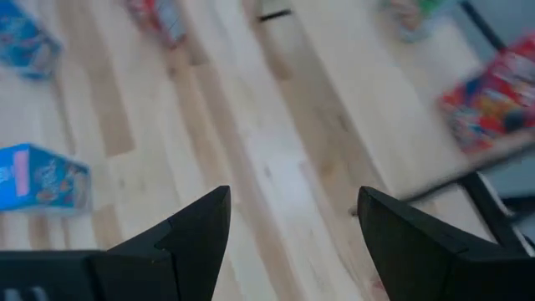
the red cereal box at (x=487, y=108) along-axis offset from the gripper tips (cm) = 16.8
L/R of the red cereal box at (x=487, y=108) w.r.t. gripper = right
